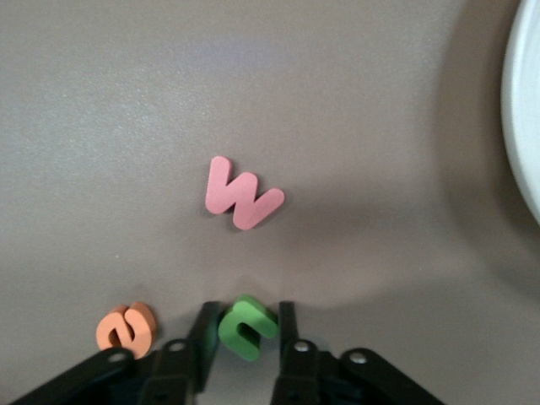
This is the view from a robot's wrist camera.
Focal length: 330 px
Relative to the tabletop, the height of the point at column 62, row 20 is 0.0 cm.
